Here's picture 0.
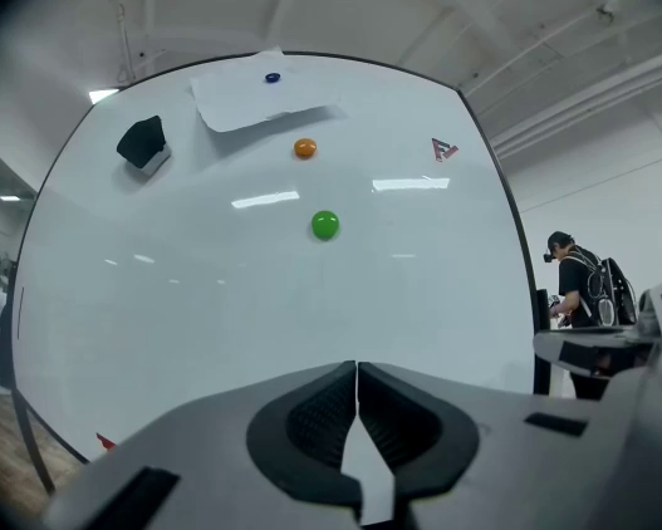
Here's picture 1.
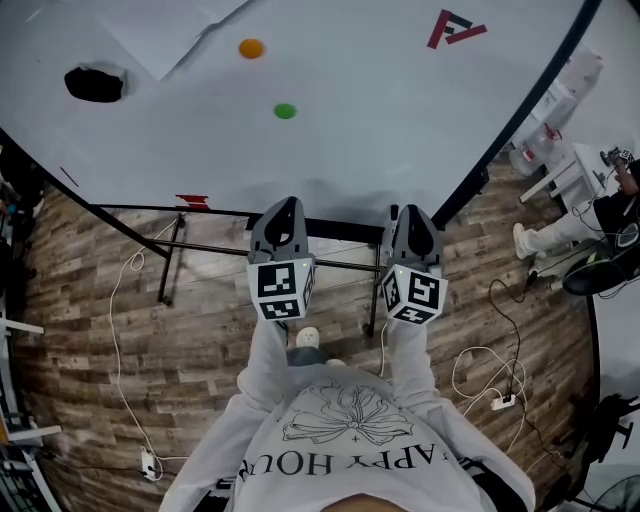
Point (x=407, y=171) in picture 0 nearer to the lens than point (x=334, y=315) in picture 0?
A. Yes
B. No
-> B
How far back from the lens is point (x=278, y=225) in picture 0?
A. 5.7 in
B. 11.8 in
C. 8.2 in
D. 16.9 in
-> C
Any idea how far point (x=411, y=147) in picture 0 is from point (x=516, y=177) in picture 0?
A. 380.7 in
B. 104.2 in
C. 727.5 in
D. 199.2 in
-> B
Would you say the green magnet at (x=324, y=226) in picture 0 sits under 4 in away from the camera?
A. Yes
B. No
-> B
